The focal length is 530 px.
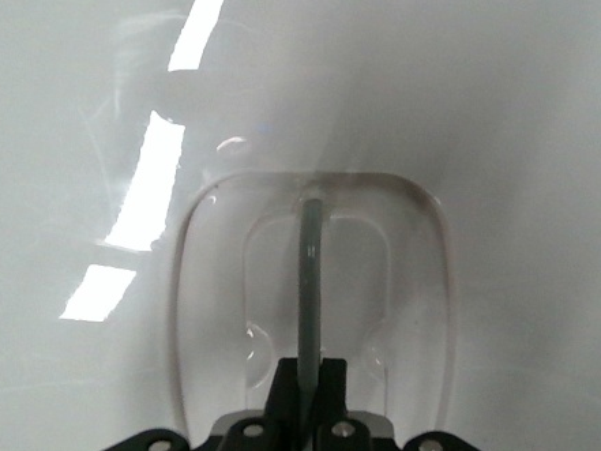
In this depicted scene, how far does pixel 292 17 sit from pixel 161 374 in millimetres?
156

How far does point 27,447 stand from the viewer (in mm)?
221

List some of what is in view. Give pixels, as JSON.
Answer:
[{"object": "thin clear handle", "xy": [312, 281]}]

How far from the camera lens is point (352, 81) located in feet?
0.682

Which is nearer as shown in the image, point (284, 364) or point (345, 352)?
point (284, 364)

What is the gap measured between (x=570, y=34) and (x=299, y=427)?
17.9 centimetres

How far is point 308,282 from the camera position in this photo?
18.2 cm

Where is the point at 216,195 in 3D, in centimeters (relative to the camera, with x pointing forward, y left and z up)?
(21.9, 3.4, 1.2)

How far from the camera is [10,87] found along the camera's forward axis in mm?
197

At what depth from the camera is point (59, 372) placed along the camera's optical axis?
22.4 cm

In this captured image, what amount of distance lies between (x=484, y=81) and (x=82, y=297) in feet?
0.610

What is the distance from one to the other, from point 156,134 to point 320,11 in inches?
3.14

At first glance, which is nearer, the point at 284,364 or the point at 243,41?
the point at 284,364

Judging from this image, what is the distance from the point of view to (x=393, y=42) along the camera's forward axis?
20.3 centimetres

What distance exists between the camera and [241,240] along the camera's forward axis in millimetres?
221

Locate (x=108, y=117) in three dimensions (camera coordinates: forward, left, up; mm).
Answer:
(208, 74, 42)

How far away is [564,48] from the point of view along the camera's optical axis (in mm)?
202
